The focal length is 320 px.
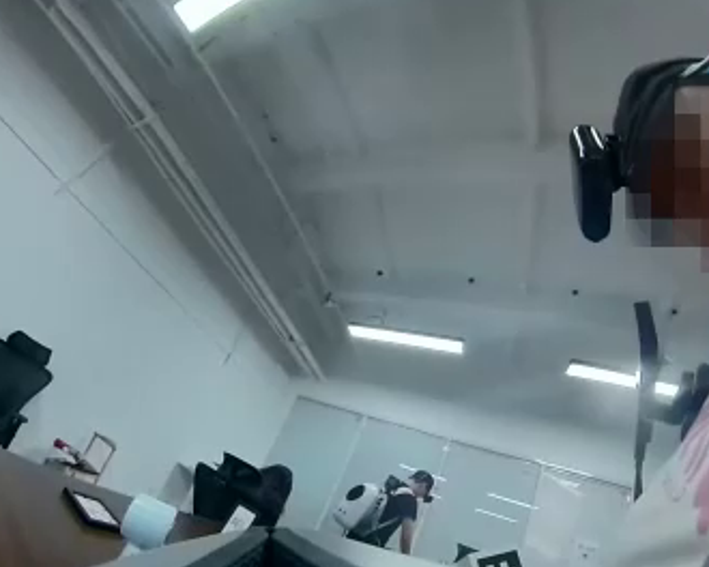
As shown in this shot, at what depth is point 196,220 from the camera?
9.005ft

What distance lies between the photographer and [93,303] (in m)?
2.092

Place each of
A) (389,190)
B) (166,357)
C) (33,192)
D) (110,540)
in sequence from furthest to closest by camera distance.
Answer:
(389,190)
(166,357)
(33,192)
(110,540)

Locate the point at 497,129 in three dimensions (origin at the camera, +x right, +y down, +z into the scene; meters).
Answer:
(1.131, -1.215, 2.573)

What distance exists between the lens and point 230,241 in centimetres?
284.4

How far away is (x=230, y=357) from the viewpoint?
140.08 inches

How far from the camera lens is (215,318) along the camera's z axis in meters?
3.356

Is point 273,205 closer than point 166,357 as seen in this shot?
No

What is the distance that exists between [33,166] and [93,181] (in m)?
0.502

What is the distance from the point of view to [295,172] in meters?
3.416

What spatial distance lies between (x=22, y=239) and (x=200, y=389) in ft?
7.484

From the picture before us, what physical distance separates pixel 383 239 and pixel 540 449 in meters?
2.891

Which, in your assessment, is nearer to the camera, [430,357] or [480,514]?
[480,514]

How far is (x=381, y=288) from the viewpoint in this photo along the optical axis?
13.963 feet

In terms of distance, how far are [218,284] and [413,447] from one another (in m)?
2.953

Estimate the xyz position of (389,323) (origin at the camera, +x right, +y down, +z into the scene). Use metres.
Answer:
(0.496, 0.536, 4.587)

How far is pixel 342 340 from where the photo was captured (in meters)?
4.943
